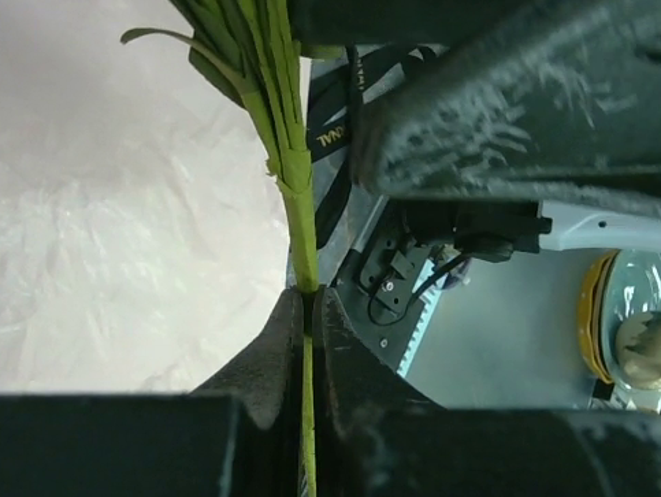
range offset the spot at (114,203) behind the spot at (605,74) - 28.7 cm
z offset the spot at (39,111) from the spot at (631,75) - 25.4 cm
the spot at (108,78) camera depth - 34.2 cm
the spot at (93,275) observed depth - 35.0 cm
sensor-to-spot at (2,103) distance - 30.9 cm
